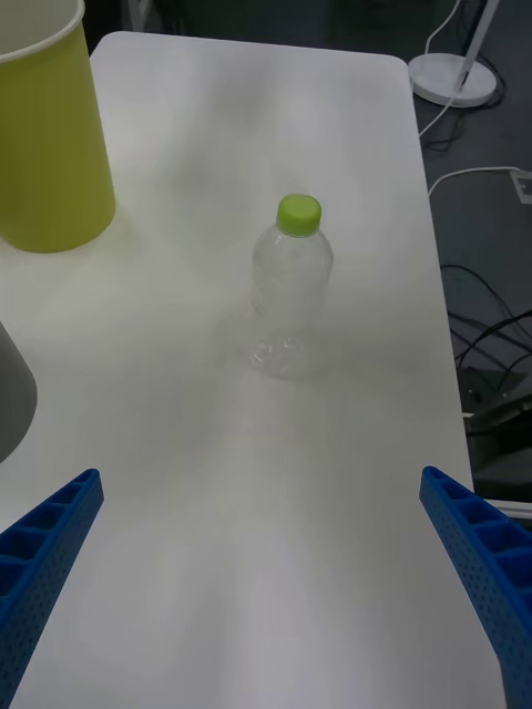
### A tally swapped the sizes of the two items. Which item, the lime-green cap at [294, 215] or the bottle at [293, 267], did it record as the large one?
The lime-green cap.

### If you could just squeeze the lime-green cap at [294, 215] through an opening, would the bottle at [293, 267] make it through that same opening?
No.

